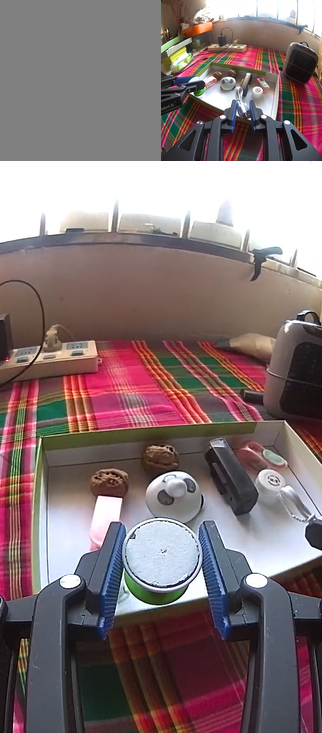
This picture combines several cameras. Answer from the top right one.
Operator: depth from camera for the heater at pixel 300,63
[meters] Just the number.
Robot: 0.183
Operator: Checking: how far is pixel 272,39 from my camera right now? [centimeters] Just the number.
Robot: 44.0
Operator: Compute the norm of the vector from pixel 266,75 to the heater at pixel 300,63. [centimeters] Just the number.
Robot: 12.6
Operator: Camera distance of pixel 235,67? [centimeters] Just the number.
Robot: 24.6
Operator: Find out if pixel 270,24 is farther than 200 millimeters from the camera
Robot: yes
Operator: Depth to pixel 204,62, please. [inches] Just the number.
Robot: 13.6
